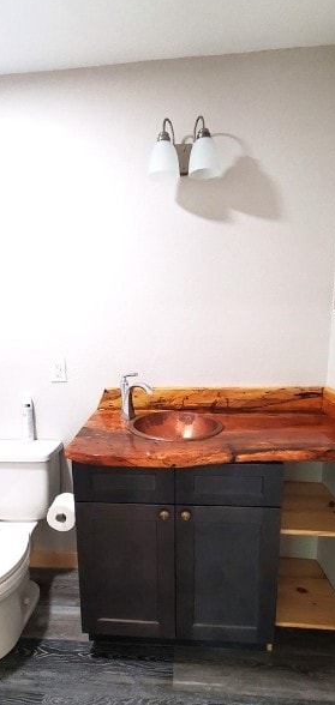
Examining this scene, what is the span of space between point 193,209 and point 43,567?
1.97 metres

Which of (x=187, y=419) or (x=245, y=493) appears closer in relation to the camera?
(x=245, y=493)

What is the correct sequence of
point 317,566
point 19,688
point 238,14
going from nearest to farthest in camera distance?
point 19,688, point 238,14, point 317,566

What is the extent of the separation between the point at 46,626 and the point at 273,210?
205cm

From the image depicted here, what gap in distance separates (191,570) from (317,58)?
2040mm

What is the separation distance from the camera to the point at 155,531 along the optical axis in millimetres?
1207

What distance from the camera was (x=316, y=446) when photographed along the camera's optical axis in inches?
46.6

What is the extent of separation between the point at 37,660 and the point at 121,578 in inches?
19.6

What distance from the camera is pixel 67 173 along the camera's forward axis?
163 cm

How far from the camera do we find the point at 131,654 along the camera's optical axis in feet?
4.23

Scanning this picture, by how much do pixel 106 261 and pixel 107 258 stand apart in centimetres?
2

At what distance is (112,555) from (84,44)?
1.95 meters

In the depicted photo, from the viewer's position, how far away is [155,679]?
1.18 m

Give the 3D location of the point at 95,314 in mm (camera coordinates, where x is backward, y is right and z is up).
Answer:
(-1668, -340, 169)

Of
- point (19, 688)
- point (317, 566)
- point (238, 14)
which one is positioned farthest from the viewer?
point (317, 566)

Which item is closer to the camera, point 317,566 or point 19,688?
point 19,688

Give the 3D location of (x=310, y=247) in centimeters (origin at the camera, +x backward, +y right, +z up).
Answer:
(-160, 61, 44)

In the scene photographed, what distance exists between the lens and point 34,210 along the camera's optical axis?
1.65 meters

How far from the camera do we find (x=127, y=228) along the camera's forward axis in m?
1.63

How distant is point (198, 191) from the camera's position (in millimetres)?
1606

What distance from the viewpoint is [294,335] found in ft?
5.37

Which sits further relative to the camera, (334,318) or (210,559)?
(334,318)

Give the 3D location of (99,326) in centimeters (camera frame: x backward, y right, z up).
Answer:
(-167, -32, 11)
